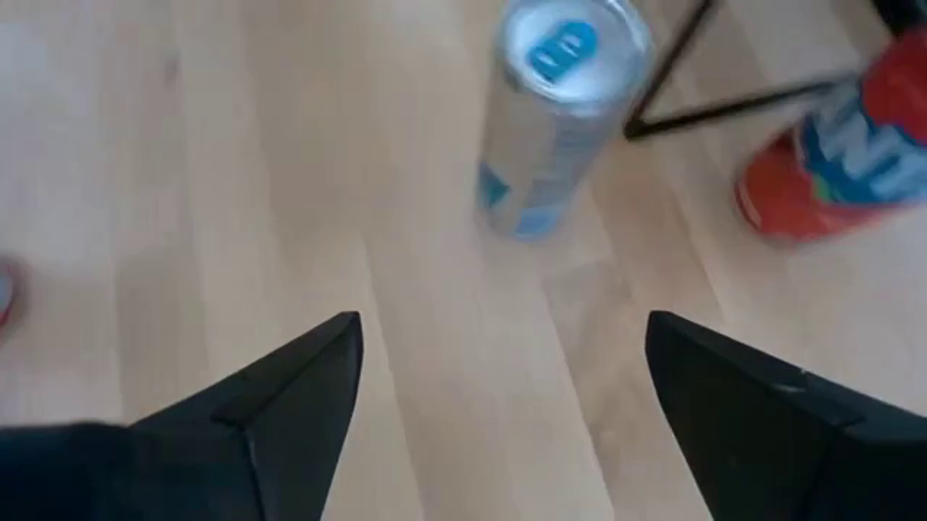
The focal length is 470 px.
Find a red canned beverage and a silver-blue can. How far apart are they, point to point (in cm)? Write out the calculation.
Red canned beverage: at (837, 174), depth ≈ 21.1 cm
Silver-blue can: at (574, 45), depth ≈ 15.5 cm
Difference in the image plane ≈ 13.7 cm
Depth difference = 21.1 − 15.5 = 5.6 cm
Total distance = √(difference in the image plane² + depth difference²) = √(13.7² + 5.6²) = 14.8 cm
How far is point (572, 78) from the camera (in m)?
0.153
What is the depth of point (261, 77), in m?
0.306
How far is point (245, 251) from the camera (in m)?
0.272
